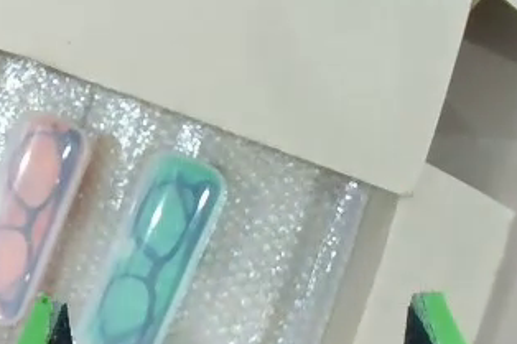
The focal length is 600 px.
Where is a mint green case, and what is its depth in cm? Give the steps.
Position in the image: (153, 257)
Endpoints: (120, 249), (190, 279)
Size in the image = sqrt((190 - 120)^2 + (279 - 249)^2) = 76 px
Physical size: about 5.4 cm
Distance = focal length * physical size / size in the image = 600 * 5.4 / 76 = 42.6 cm
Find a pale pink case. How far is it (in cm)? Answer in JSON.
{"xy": [28, 213], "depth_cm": 43.8}
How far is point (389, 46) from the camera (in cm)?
34.6
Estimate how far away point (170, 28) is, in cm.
36.4
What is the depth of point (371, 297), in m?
0.332
